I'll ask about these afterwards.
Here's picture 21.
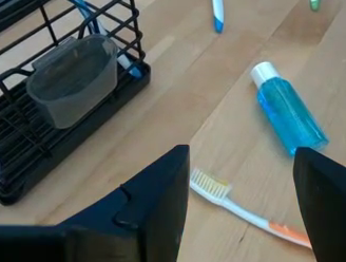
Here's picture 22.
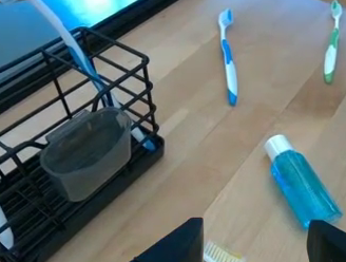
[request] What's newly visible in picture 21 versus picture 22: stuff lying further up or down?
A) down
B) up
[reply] A) down
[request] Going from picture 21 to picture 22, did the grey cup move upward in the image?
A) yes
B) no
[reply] B) no
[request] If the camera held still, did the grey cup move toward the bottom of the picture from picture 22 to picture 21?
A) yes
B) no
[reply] B) no
